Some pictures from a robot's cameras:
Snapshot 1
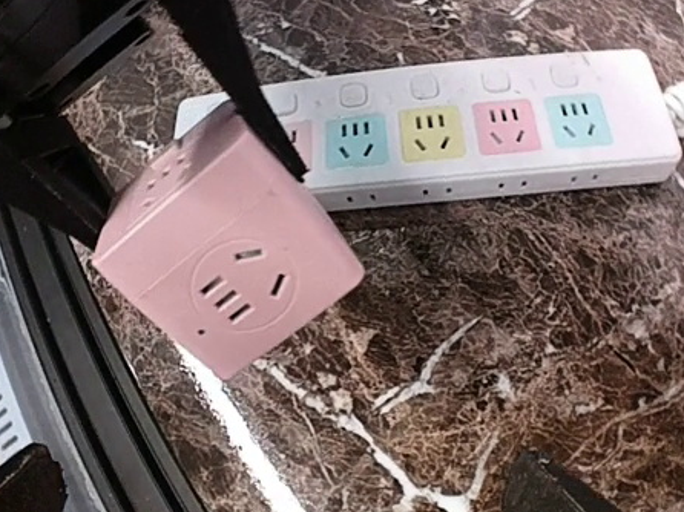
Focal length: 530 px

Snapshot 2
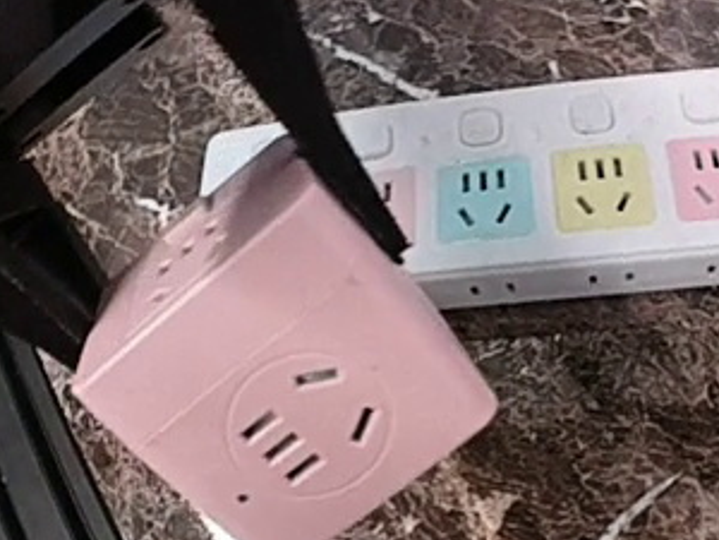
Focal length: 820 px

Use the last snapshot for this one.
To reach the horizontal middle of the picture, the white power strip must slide left.
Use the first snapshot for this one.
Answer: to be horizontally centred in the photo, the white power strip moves left.
